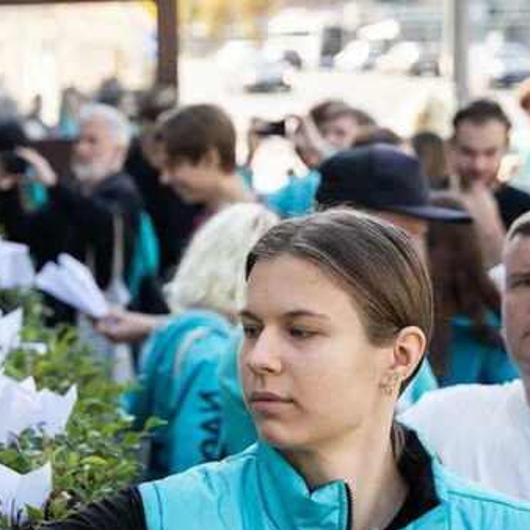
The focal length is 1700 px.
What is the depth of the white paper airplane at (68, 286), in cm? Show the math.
Endpoints: (42, 267), (110, 309)
Actual size ≈ 24.7 cm
Apparent size = √((110 − 42)² + (309 − 267)²) = 80 px
Depth = focal length × actual size / apparent size = 1700 × 24.7 / 80 = 524.9 cm
